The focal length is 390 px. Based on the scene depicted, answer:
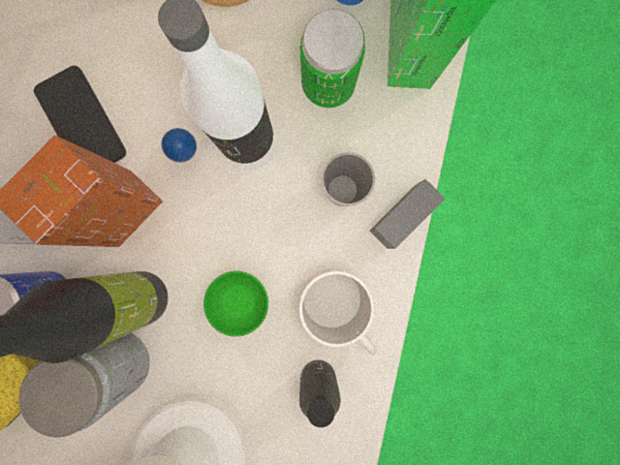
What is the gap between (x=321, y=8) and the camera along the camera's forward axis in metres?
0.571

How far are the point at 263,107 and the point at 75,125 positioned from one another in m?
0.317

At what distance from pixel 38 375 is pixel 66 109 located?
358 mm

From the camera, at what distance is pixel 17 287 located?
1.474ft

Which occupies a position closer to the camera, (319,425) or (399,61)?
(319,425)

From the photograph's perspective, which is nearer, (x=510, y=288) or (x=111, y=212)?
(x=111, y=212)

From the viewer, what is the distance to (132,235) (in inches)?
21.76

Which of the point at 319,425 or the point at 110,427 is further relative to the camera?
the point at 110,427

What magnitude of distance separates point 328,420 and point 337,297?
168 mm

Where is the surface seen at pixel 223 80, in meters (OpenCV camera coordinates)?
(-0.072, -0.127, 0.328)

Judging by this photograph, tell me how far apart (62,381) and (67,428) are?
1.93 inches

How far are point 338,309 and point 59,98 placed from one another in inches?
19.41

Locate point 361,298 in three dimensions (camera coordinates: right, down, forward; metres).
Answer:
(0.070, 0.089, 0.528)

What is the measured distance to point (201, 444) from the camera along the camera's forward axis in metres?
0.478

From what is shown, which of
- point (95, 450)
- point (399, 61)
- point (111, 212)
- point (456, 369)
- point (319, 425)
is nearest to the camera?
point (319, 425)

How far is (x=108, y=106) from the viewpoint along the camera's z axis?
1.845 feet

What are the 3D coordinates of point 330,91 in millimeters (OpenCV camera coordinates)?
(27, -180, 500)

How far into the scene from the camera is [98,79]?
22.21 inches

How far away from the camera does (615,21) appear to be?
1.335 metres

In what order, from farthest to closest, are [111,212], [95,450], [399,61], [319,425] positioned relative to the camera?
[95,450], [399,61], [111,212], [319,425]

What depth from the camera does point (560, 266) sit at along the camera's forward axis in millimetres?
1291

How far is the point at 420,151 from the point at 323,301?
255 millimetres

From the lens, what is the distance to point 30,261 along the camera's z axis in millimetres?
550
